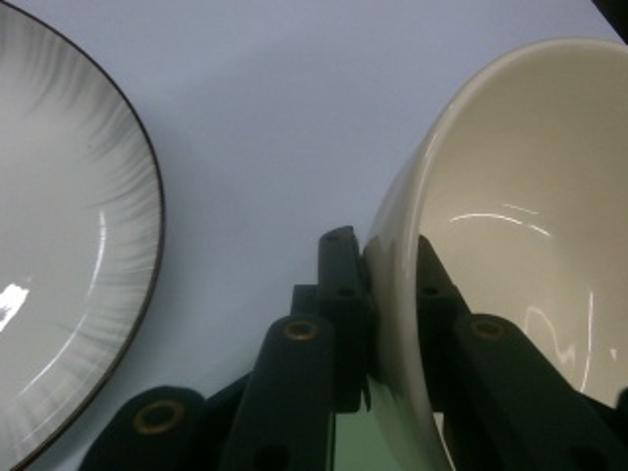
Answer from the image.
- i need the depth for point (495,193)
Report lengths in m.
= 0.135
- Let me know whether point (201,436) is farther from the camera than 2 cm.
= Yes
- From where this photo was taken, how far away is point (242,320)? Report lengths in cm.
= 18.0
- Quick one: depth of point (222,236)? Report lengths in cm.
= 18.8
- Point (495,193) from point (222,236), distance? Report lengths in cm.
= 11.3
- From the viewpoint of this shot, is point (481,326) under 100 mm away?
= Yes
